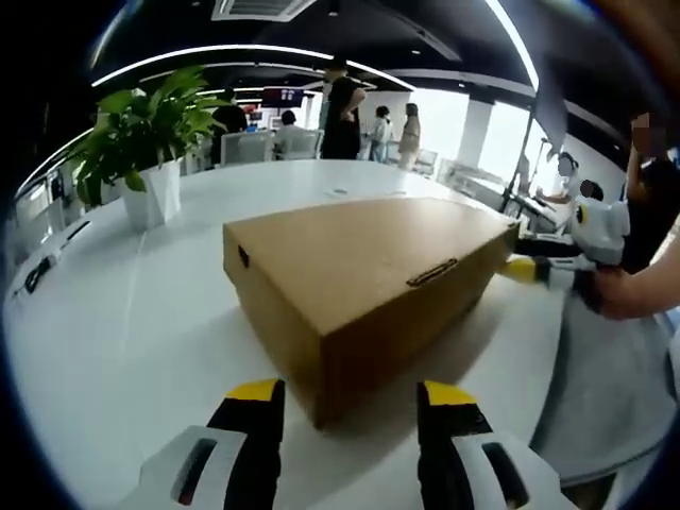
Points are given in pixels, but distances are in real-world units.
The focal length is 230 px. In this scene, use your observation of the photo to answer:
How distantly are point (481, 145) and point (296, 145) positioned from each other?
368.3cm

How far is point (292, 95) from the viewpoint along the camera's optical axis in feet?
7.55

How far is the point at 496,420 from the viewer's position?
13.9 cm

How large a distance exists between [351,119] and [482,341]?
192.8 centimetres

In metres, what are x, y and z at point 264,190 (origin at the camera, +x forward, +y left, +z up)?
(0.532, 0.229, 0.224)

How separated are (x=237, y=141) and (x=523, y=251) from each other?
6.920ft

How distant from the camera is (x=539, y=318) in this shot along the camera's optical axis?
0.866 ft

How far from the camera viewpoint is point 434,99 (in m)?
3.63

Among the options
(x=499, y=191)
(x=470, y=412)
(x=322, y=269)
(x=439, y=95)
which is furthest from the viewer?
(x=439, y=95)

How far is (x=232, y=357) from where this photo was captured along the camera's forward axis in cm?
16.6

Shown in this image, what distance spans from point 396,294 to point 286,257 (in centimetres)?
6.4

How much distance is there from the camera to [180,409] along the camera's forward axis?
0.11 m

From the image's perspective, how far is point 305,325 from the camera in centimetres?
8.4

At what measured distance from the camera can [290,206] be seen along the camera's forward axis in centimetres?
45.6

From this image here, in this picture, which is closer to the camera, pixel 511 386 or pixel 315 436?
pixel 315 436

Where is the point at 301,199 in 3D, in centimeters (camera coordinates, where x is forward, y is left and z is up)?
(50.1, 11.7, 18.0)

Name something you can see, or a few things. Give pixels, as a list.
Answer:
- white desk [128,319]
- closed shoe box [361,277]
- potted plant [143,143]

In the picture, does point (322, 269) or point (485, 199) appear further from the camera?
point (485, 199)
